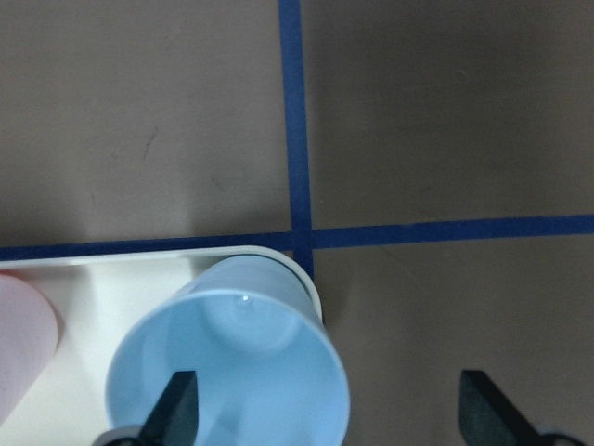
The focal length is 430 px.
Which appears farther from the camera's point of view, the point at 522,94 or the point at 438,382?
the point at 438,382

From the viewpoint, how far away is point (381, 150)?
20.7 cm

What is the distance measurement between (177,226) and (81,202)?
0.047 meters

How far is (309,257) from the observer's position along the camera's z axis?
0.216 m

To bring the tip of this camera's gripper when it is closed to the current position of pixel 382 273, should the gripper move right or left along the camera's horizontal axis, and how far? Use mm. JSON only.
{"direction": "right", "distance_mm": 30}

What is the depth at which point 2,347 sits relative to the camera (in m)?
0.166

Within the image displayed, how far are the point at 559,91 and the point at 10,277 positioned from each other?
0.902 feet

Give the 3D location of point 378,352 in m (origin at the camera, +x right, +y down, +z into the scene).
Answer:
(0.041, 0.067, 0.226)

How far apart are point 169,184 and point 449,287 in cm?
14.9

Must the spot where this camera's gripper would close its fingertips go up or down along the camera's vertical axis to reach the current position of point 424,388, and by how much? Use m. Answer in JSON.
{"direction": "down", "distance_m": 0.030}

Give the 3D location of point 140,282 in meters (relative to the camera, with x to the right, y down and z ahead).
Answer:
(-0.079, 0.028, 0.214)

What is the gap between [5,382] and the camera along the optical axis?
0.535 feet

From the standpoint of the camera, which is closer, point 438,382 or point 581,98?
point 581,98

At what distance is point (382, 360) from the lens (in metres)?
0.227

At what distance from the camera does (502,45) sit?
0.199 meters

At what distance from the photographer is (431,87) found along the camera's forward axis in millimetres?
202

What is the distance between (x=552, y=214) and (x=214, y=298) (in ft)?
0.570

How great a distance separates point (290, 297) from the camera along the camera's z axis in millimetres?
148

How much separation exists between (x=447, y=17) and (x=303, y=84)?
0.072 metres

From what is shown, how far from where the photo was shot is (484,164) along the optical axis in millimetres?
209

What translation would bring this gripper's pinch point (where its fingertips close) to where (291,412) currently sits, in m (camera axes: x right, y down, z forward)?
(-0.015, 0.019, 0.016)

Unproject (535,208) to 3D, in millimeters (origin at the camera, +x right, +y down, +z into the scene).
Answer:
(117, -8, 214)

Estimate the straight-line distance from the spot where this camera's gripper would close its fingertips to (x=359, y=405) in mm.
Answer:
84

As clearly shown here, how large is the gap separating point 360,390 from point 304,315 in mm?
116

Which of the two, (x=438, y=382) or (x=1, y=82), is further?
(x=438, y=382)
